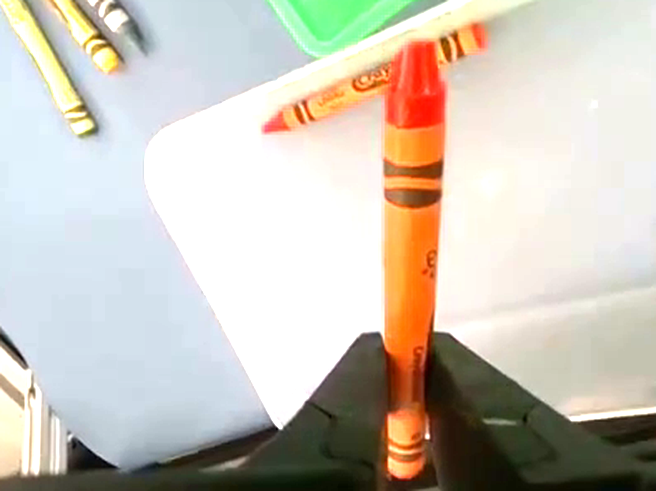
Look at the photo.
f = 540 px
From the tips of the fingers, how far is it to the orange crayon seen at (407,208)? 4 cm
